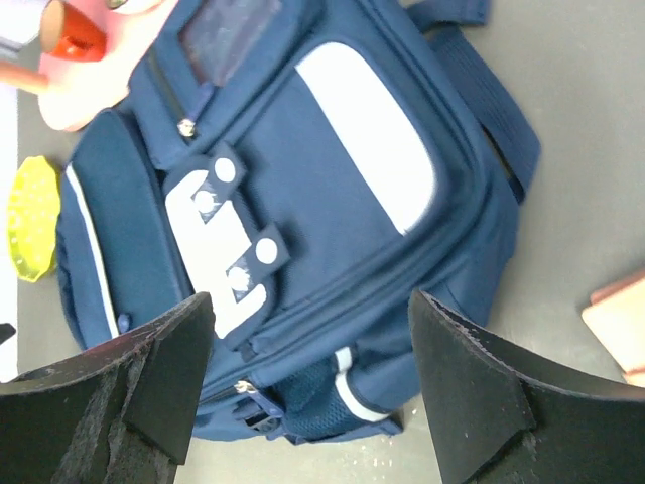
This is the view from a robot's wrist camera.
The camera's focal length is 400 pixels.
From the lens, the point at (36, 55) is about 683 mm away.
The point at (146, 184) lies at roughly 300 mm from the camera.
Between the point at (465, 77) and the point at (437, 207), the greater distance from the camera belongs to the point at (465, 77).
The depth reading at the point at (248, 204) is 248 mm.
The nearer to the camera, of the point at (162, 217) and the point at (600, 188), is the point at (600, 188).
